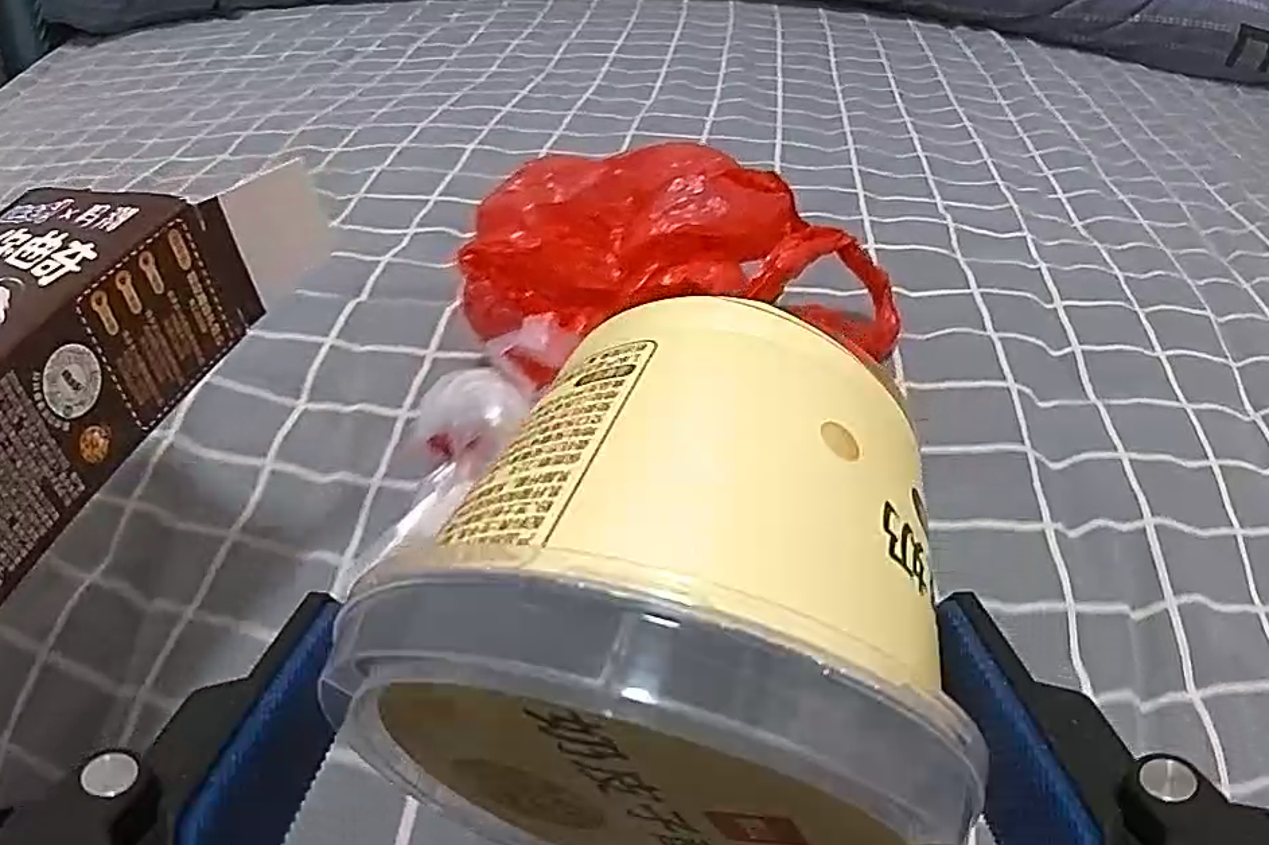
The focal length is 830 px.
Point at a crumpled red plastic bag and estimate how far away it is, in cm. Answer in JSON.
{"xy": [656, 240], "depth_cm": 30.2}
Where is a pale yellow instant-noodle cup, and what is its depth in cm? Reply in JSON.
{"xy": [696, 565], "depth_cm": 7.8}
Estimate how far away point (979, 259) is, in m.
0.417
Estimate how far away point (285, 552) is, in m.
0.269
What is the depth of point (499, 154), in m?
0.516
